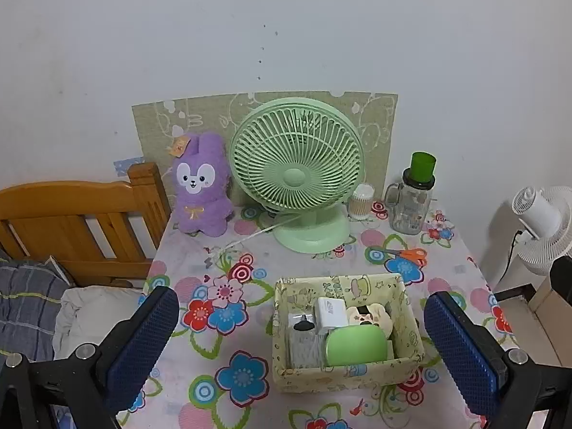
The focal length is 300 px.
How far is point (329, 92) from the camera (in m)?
0.597
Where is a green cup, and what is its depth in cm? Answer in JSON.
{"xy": [423, 168], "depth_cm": 56.2}
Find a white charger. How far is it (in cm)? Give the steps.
Location: (331, 312)
Opposite edges: (314, 313), (346, 312)
Size in pixels = √((346 - 314)² + (313 - 312)²) = 32 px
Physical size ≈ 4.9 cm
Distance from the camera = focal length · physical size / size in pixels = 300 · 4.9 / 32 = 45.9 cm
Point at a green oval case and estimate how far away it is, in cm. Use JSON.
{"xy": [356, 344], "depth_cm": 37.9}
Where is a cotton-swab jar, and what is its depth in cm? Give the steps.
Location: (362, 202)
Opposite edges: (355, 220), (366, 183)
Size in pixels = √((366 - 355)² + (220 - 183)²) = 39 px
Physical size ≈ 9.1 cm
Distance from the camera = focal length · physical size / size in pixels = 300 · 9.1 / 39 = 70.0 cm
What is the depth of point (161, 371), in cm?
39.0
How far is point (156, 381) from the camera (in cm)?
37.4
